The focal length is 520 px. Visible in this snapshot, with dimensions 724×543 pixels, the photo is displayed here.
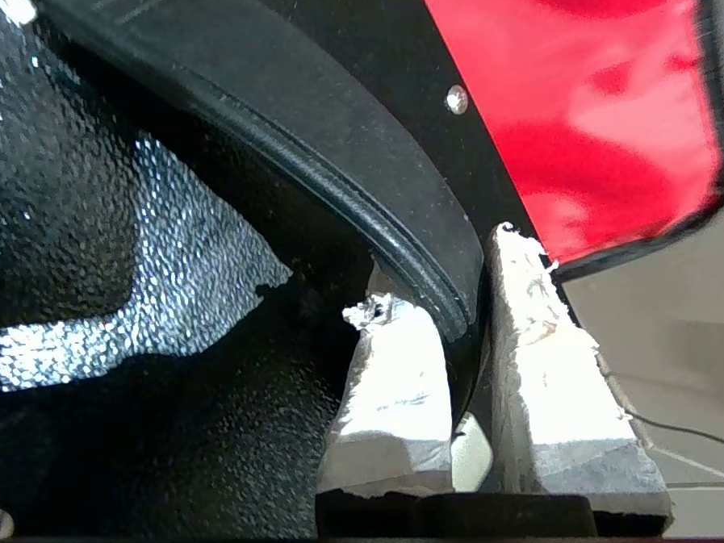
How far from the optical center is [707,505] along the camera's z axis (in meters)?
0.657

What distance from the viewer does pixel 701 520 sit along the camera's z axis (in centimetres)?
67.4

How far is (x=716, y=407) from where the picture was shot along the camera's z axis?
479mm

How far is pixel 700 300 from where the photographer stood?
37.5 centimetres

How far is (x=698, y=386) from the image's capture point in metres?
0.467

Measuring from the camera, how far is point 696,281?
364 millimetres
